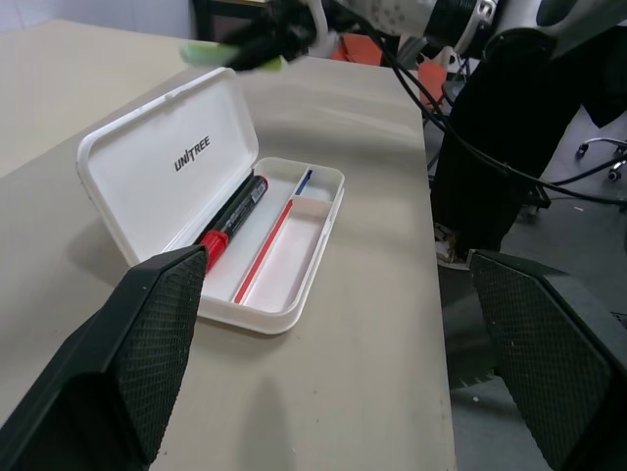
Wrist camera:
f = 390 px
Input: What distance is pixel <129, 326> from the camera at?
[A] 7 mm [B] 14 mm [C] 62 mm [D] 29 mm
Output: [C]
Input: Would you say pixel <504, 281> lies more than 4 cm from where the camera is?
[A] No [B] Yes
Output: [B]
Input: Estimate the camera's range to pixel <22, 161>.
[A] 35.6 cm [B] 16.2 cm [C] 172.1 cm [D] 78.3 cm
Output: [A]
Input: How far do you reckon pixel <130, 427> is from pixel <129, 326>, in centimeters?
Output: 1.6 cm.
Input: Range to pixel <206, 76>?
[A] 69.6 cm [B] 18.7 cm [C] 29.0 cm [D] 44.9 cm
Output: [C]
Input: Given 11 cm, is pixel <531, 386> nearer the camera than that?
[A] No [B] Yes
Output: [B]
